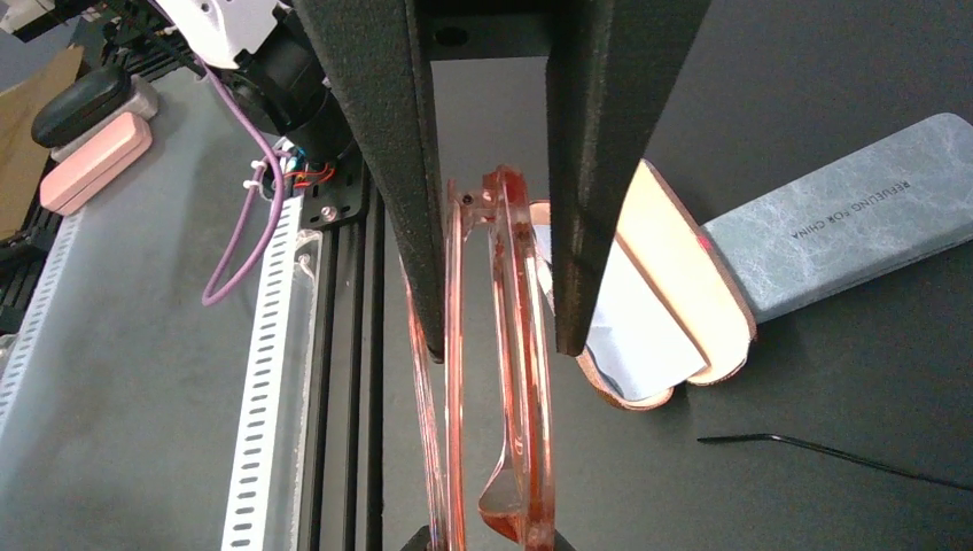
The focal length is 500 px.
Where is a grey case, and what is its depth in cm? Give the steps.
Pixel: (877, 211)
Edge pixels: (831, 163), (882, 273)
Size in pixels = √((882 - 831)² + (273 - 163)²) = 121 px
Actual size ≈ 7.0 cm
Distance from the camera = focal length · actual size / size in pixels = 500 · 7.0 / 121 = 28.9 cm
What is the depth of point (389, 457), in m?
0.355
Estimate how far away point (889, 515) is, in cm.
24.5
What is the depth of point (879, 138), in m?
0.325
